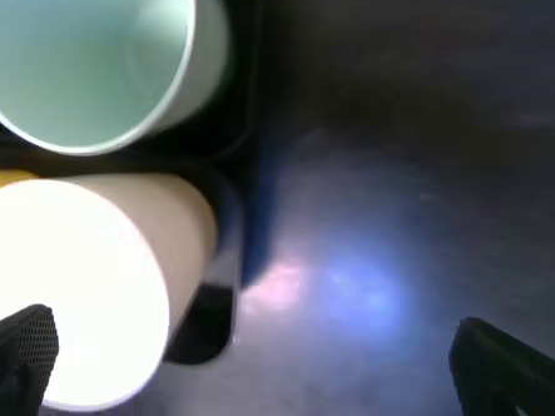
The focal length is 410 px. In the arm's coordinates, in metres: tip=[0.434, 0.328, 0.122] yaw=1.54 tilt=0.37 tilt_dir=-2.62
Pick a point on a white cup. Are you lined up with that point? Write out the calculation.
White cup: pixel (90, 246)
Spot straight below the gripper: (302, 221)
Error right in the image ≈ -0.053 m
Error up in the image ≈ 0.009 m (measured in the arm's xy plane; from this camera angle, the point appears below the landing spot)
Image right, in the arm's axes = (cos(yaw), sin(yaw)) = (cos(1.54), sin(1.54)) = (0.031, 1.000)
Image up, in the arm's axes = (-sin(yaw), cos(yaw)) = (-1.000, 0.031)
Move = error right * image right + error up * image up = -0.053 * (0.031, 1.000) + 0.009 * (-1.000, 0.031) = (-0.011, -0.053) m
New position = tip + move = (0.434, 0.328) + (-0.011, -0.053) = (0.423, 0.275) m
Length of the move = sqrt((-0.011)^2 + (-0.053)^2) = 0.054 m
Lined up (within 0.02 m)? 0.054 >= 0.02, so no
